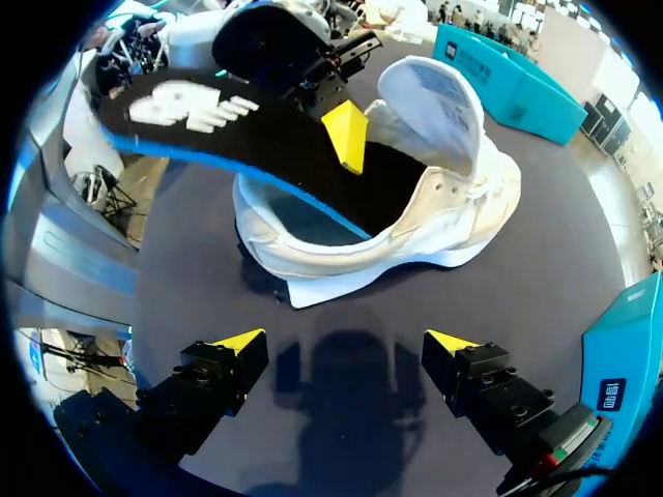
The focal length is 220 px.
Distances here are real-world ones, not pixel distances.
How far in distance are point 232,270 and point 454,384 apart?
0.21 m

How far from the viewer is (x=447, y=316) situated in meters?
0.18

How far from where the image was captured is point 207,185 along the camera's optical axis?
0.818 ft

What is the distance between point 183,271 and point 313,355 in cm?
18.0

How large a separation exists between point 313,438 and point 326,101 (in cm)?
26.8

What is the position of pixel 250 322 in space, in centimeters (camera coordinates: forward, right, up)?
(18.7, -9.2, -6.5)

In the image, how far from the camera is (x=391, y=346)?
0.18 metres

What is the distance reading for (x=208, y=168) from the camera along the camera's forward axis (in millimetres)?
262

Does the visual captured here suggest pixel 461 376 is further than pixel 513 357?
No

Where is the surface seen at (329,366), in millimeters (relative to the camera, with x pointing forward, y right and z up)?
(173, -14, -98)

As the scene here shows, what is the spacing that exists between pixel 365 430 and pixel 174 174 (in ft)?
1.45

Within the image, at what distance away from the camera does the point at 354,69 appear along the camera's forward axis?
12.6cm

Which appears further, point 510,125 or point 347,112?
point 510,125

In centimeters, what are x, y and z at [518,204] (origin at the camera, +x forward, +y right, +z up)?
(22.8, 24.0, 7.0)

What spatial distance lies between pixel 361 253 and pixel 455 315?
128mm

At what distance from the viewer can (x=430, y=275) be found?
199mm

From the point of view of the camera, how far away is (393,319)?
186mm

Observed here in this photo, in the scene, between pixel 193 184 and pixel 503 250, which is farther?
pixel 193 184

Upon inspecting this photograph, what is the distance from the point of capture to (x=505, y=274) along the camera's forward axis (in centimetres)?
19.6

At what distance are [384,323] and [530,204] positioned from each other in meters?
0.28

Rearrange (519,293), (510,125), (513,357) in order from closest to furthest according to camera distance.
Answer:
(513,357) → (519,293) → (510,125)

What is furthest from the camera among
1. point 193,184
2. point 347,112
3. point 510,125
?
point 510,125

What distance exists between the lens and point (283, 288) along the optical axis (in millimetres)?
198
